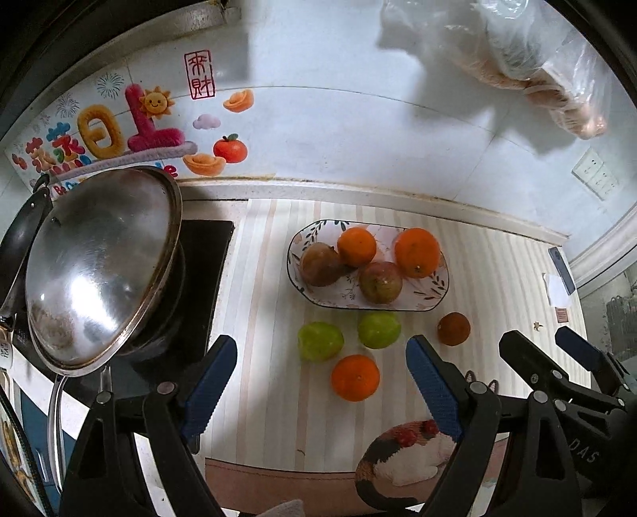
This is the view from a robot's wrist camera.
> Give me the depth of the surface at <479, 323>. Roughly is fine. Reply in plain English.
Around 0.38 m.
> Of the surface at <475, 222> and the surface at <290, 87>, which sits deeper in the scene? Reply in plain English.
Farther: the surface at <475, 222>
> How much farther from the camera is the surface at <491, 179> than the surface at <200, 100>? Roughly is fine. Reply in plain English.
Approximately 0.11 m.
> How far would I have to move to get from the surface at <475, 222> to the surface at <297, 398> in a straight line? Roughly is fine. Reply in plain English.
Somewhere around 0.53 m.
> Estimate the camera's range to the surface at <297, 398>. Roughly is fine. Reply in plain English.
Roughly 0.31 m.
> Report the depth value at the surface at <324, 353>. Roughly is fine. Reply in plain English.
The camera is 0.31 m from the surface at <324, 353>.
